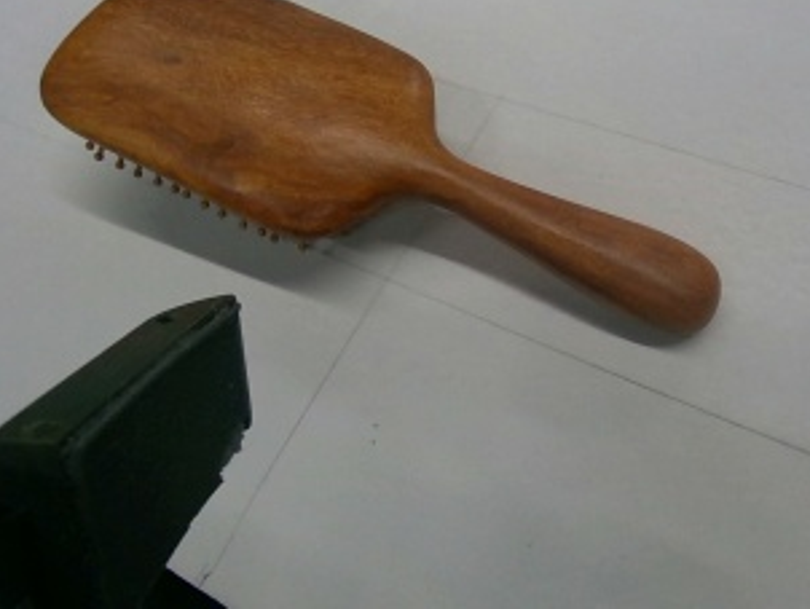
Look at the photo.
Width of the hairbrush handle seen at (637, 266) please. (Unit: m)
Approximately 0.022 m
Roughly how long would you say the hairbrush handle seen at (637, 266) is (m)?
Approximately 0.098 m
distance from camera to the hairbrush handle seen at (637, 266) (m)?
Approximately 0.179 m
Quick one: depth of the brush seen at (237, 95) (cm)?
Approximately 19.1 cm
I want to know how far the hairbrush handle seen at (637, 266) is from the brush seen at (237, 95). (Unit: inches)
Approximately 5.5 in
